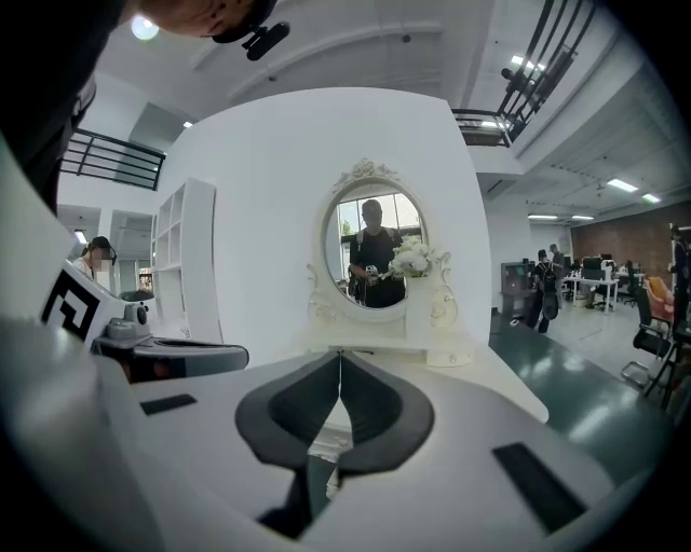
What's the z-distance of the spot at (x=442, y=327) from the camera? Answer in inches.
22.3 in
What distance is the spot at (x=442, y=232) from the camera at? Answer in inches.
22.5 in
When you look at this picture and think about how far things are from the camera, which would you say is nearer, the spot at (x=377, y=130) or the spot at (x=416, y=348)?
the spot at (x=416, y=348)
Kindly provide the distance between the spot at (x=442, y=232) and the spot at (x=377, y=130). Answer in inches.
22.1 in
